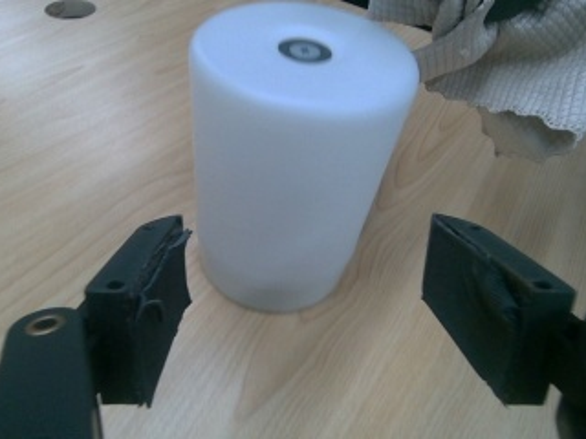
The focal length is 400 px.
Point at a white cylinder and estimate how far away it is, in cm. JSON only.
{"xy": [304, 72], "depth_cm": 13.1}
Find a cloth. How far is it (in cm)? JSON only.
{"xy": [533, 66], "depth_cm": 16.1}
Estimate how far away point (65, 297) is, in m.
0.20
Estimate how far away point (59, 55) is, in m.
0.35
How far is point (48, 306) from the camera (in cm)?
19.7
